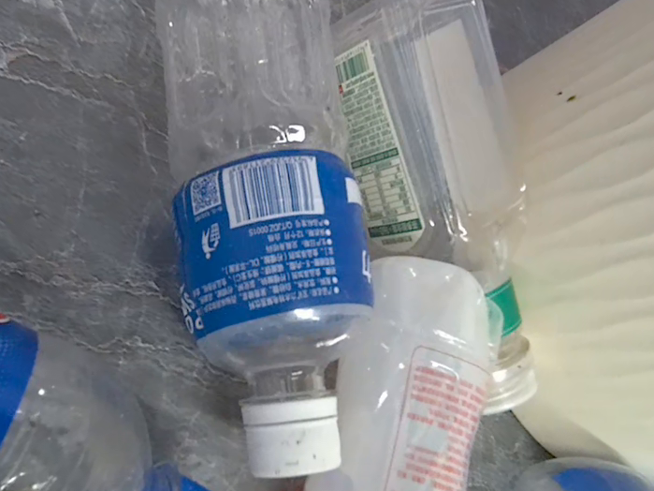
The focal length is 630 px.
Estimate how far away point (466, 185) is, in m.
0.242
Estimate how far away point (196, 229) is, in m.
0.199
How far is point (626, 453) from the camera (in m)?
0.280
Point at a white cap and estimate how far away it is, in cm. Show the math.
Position in the image: (290, 430)
Opposite edges: (246, 440), (338, 433)
Span in the image = sqrt((338 - 246)^2 + (440 - 433)^2) = 92 px
True span: about 2.9 cm
Depth = focal length * true span / span in the image = 630 * 2.9 / 92 = 19.9 cm
